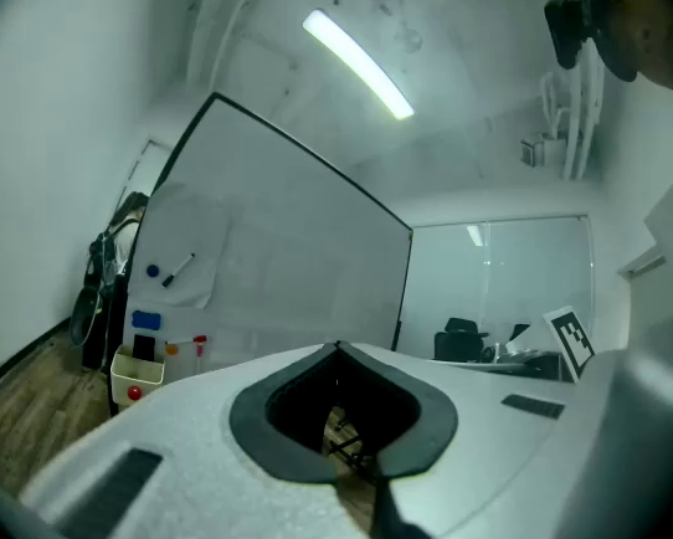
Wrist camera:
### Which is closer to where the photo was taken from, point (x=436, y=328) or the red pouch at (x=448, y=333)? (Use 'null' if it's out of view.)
null

